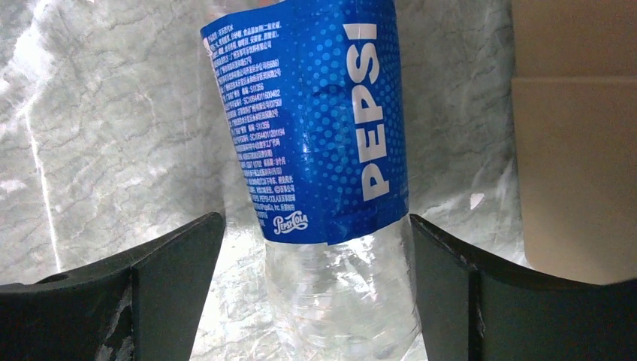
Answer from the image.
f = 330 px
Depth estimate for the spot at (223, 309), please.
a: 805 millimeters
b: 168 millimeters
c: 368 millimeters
b
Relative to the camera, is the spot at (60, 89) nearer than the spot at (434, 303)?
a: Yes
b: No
b
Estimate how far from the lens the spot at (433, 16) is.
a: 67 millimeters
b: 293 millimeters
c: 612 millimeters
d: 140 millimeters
d
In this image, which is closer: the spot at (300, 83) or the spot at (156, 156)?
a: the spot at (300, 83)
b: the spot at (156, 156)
a
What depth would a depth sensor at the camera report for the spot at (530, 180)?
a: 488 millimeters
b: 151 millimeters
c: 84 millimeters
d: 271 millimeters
b
